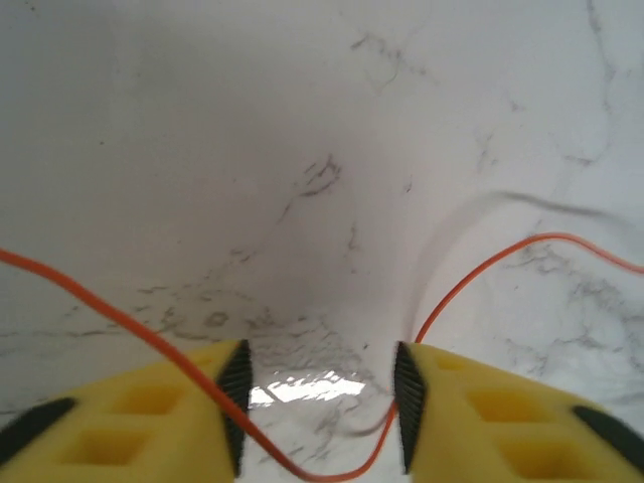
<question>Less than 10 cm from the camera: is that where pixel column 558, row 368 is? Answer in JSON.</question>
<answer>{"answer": false}</answer>
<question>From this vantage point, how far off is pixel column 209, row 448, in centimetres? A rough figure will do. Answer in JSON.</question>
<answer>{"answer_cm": 6}</answer>
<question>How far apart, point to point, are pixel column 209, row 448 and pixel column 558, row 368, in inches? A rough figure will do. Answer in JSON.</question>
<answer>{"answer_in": 6}</answer>
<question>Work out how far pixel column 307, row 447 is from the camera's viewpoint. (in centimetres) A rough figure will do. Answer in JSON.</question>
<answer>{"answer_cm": 11}</answer>
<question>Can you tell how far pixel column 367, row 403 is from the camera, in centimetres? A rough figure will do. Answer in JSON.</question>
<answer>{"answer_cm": 12}</answer>
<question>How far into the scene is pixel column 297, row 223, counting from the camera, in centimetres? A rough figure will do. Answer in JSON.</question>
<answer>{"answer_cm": 10}</answer>
